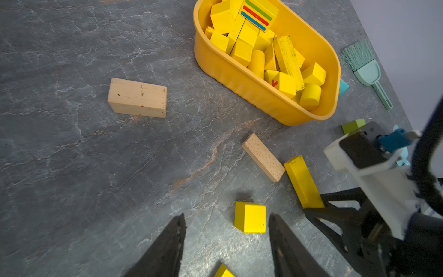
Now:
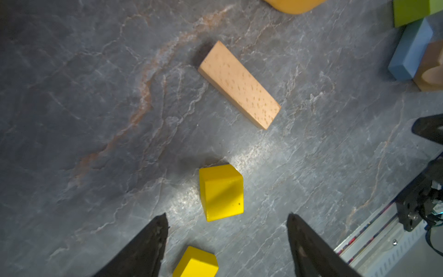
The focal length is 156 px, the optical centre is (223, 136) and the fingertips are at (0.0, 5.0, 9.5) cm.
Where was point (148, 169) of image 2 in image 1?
[208, 195]
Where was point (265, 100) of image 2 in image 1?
[276, 164]
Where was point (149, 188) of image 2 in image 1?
[206, 208]
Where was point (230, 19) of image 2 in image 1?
[258, 124]
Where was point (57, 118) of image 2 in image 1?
[173, 156]
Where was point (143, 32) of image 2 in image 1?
[219, 124]
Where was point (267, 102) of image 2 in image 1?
[278, 165]
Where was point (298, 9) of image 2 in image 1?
[291, 124]
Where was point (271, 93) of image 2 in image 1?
[279, 161]
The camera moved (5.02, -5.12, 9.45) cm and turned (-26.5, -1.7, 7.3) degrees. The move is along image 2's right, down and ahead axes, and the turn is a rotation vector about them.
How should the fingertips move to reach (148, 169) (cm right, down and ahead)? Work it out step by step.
Same point in image 1: (208, 195)
Lens distortion: small
Corrected for the turn = (208, 195) rotated by (26.5, 1.7, -7.3) degrees = (216, 121)
Parallax in x = 216 − 148 = 68 px
Pixels from centre = 216 − 223 = -7 px
Depth = (focal length × move right − pixels from centre × move ahead) / parallax = (156 × 5.02 − (-7) × 9.45) / 68 = (783.12 − (-66.15)) / 68 = 849.27 / 68 = 12.5 cm
Right of the camera = (x − centre x) × depth / focal length = (148 − 223) × 12.5 / 156 = -6.0 cm
Down from the camera = (y − centre y) × depth / focal length = (169 − 136) × 12.5 / 156 = 2.6 cm
Offset = (right, down, depth) − fingertips = (-6.0, 2.6, 12.5) − (0.0, 5.0, 9.5) = (-6.0, -2.4, 3.0) cm
Would the fingertips close on that exact spot? no
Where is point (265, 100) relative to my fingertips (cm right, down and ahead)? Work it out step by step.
Same point in image 1: (276, 164)
Lens distortion: small
Corrected for the turn = (276, 164) rotated by (26.5, 1.7, -7.3) degrees = (282, 83)
Parallax in x = 282 − 265 = 17 px
Pixels from centre = 282 − 223 = 59 px
Depth = (focal length × move right − pixels from centre × move ahead) / parallax = (156 × 5.02 − 59 × 9.45) / 17 = (783.12 − 557.55) / 17 = 225.57 / 17 = 13.3 cm
Right of the camera ≈ 3.6 cm
Down from the camera ≈ -2.9 cm
Offset = (right, down, depth) − fingertips = (3.6, -2.9, 13.3) − (0.0, 5.0, 9.5) = (3.6, -7.9, 3.8) cm
Would the fingertips close on that exact spot? no
